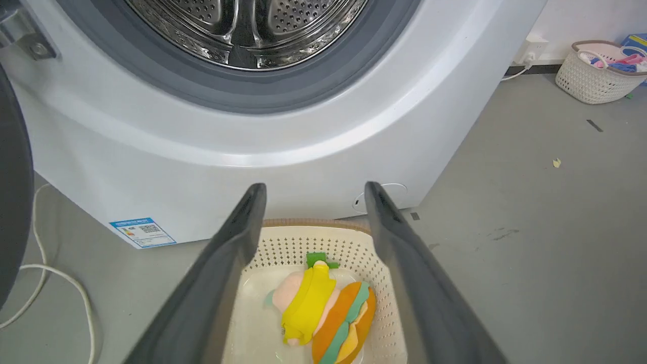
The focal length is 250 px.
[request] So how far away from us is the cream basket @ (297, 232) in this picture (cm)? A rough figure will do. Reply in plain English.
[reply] Roughly 42 cm.
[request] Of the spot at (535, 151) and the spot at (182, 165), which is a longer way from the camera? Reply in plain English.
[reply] The spot at (535, 151) is the more distant one.
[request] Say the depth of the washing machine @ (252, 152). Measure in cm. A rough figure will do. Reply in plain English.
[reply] 36 cm from the camera.
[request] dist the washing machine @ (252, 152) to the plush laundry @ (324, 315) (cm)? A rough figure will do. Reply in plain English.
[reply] They're about 27 cm apart.
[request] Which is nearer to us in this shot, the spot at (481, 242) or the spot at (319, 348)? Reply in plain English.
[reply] The spot at (319, 348), it seems.
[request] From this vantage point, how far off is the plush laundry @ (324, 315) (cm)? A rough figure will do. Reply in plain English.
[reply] Maybe 38 cm.
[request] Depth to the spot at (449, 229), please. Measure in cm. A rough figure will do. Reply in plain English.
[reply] Maybe 57 cm.
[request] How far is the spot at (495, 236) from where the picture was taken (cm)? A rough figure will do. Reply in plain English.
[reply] I'd estimate 56 cm.
